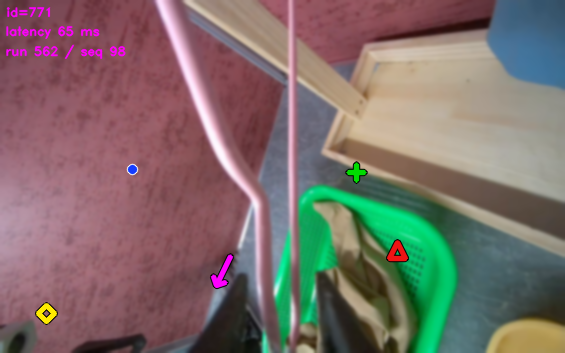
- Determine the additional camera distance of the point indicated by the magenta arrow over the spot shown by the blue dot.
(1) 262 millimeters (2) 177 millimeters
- 1
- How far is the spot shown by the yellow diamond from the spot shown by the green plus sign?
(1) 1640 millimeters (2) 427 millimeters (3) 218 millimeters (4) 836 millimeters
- 4
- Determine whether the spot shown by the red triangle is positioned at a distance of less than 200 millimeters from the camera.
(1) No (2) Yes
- 1
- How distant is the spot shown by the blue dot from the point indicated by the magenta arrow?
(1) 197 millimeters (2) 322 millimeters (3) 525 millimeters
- 3
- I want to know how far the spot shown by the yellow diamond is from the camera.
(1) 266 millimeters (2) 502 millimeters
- 2
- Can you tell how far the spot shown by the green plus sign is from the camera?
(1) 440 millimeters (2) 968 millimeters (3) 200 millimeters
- 1
